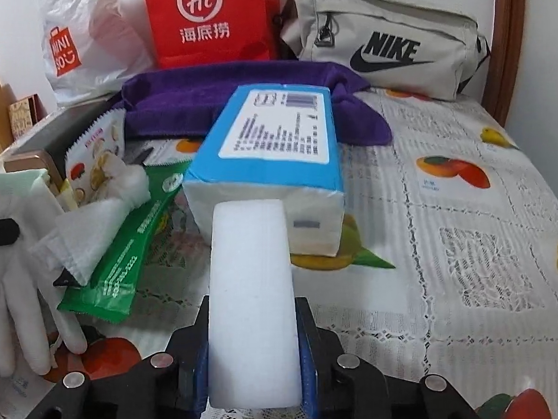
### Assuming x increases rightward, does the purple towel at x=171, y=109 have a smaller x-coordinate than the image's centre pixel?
yes

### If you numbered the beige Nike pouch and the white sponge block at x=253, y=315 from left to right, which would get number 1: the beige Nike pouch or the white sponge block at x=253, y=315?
the white sponge block

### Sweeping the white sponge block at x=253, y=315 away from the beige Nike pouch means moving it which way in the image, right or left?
left

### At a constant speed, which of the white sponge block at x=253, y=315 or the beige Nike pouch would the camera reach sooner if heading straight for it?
the white sponge block

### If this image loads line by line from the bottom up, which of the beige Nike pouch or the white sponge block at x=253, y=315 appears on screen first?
the white sponge block

